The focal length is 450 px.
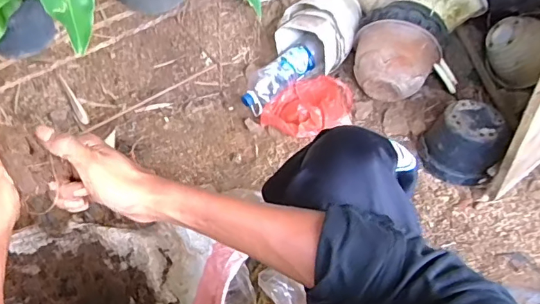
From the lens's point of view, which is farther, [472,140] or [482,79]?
[482,79]

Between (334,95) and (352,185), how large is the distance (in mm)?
769

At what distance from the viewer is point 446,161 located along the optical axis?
105.9cm

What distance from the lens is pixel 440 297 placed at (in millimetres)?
347

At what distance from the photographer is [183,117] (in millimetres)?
1215

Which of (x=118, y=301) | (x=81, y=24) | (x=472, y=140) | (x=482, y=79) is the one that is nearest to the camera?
(x=81, y=24)

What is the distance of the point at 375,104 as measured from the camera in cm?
124.0

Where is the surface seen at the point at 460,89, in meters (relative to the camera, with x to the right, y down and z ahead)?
(0.541, -0.173, 1.343)

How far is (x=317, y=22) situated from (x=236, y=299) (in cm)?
73.2

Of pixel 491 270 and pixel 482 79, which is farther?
pixel 482 79

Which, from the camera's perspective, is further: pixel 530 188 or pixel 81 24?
pixel 530 188

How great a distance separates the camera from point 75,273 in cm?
88.0

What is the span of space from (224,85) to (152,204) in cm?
90.8

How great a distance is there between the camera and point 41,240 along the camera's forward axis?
95.1 cm

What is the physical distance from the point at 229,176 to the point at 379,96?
0.454 metres

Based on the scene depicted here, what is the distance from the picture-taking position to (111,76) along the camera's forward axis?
1.299 meters

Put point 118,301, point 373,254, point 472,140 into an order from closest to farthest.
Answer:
point 373,254
point 118,301
point 472,140

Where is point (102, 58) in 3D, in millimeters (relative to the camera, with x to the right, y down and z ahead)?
(-485, -267, 1336)

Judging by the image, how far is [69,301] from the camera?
2.694ft

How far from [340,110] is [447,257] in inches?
31.96

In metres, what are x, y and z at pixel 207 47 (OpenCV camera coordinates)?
(-0.186, -0.301, 1.373)

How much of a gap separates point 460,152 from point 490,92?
1.157ft

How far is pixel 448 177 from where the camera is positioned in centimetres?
106.5
